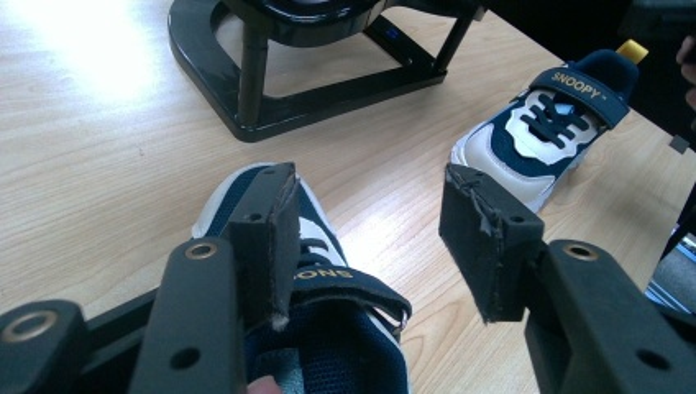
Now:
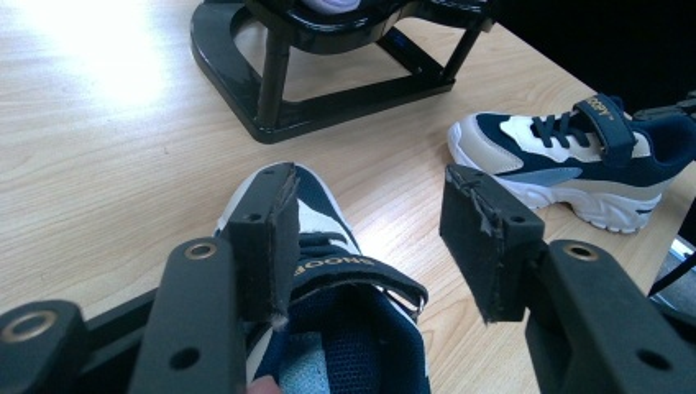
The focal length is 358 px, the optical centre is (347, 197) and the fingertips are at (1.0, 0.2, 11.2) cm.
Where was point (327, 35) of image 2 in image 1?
[308, 26]
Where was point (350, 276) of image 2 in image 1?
[325, 292]
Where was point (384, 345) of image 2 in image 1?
[365, 363]
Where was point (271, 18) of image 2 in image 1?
[246, 10]
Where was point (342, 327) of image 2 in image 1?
[321, 343]
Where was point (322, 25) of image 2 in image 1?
[302, 16]
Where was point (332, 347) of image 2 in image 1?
[310, 364]
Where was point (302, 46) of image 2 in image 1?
[282, 39]
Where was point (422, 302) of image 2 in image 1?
[405, 316]
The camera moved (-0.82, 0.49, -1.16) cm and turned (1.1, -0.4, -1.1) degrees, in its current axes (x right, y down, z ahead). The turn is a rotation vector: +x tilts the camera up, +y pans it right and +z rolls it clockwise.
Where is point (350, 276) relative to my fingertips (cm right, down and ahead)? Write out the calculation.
Same point in image 1: (325, 292)
Lens distortion: small
Without the rotation = (325, 292) rotated by (-1.1, 0.4, 1.1) degrees = (326, 299)
Parallax in x = 326 - 350 = -24 px
Pixels from centre = 326 - 347 = -21 px
Depth = (focal length * move right - pixels from centre * move ahead) / parallax = (358 * (-0.82) - (-21) * (-1.16)) / (-24) = (-293.56 - 24.36) / (-24) = -317.92 / (-24) = 13.2 cm
Right of the camera = (x - centre x) * depth / focal length = (350 - 347) * 13.2 / 358 = 0.1 cm
Down from the camera = (y - centre y) * depth / focal length = (276 - 197) * 13.2 / 358 = 2.9 cm
From the fingertips = (right, down, depth) - fingertips = (0.1, 2.9, 13.2) - (1.0, 0.2, 11.2) = (-0.9, 2.7, 2.0) cm
Between the fingers? no
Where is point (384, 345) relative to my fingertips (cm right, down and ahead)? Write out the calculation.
Same point in image 1: (365, 363)
Lens distortion: small
Without the rotation = (365, 363) rotated by (-1.1, 0.4, 1.1) degrees = (364, 372)
Parallax in y = 372 - 345 = 27 px
Pixels from centre = 372 - 197 = 175 px
Depth = (focal length * move down - pixels from centre * move ahead) / parallax = (358 * 0.49 - 175 * (-1.16)) / 27 = (175.42 - (-203)) / 27 = 378.42 / 27 = 14.0 cm
Right of the camera = (x - centre x) * depth / focal length = (384 - 347) * 14.0 / 358 = 1.4 cm
Down from the camera = (y - centre y) * depth / focal length = (345 - 197) * 14.0 / 358 = 5.8 cm
From the fingertips = (right, down, depth) - fingertips = (1.4, 5.8, 14.0) - (1.0, 0.2, 11.2) = (0.4, 5.6, 2.8) cm
Between the fingers? no
